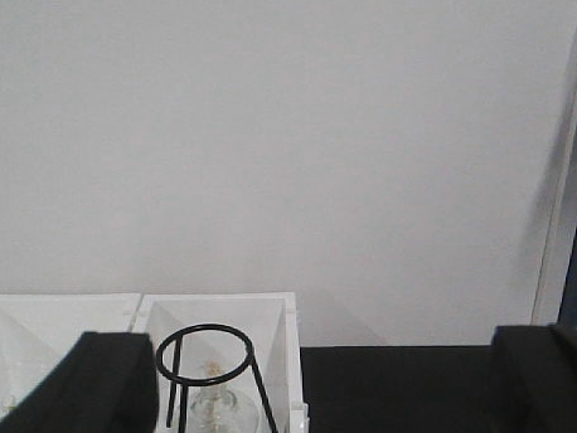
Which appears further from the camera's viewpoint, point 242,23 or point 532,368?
point 242,23

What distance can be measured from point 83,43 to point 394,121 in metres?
0.314

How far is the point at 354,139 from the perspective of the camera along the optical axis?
65.1 cm

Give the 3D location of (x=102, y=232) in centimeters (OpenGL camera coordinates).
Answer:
(-19.9, -1.7, -69.3)

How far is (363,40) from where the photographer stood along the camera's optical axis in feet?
2.007

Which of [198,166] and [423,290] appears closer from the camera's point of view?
[198,166]

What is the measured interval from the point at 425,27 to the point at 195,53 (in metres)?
0.225

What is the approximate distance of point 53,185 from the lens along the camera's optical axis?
0.670 meters

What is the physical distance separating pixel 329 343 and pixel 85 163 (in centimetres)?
34.5

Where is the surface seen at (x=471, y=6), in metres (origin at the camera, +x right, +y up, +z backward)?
(0.178, 0.204, -0.599)

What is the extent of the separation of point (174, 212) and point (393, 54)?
283 millimetres

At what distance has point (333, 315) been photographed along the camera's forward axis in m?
0.738

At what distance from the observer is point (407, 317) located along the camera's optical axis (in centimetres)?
74.0

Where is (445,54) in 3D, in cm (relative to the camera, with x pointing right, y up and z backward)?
(15.7, 16.2, -61.7)

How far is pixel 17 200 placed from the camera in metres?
0.676

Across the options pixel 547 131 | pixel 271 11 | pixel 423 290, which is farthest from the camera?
pixel 423 290

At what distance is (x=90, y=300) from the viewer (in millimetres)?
652

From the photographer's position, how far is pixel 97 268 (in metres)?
0.710

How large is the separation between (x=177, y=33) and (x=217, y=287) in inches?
11.14

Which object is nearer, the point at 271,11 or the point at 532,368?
the point at 532,368

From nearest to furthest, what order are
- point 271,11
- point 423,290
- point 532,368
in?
point 532,368
point 271,11
point 423,290

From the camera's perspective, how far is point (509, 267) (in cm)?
71.3

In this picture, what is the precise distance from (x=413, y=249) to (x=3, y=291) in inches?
18.06
